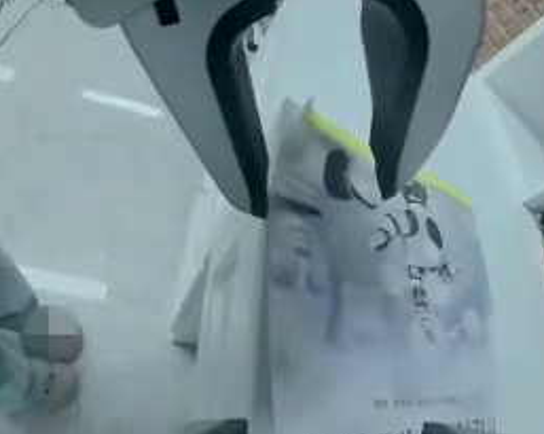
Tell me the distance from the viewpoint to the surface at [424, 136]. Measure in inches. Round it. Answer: ~4 in
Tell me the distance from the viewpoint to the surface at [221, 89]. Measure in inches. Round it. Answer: ~4 in
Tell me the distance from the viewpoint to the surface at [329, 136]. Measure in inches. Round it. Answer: ~8 in
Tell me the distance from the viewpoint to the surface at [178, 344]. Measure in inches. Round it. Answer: ~30 in
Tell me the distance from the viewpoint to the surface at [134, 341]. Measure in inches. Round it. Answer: ~29 in
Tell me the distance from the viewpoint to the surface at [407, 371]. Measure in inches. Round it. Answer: ~5 in
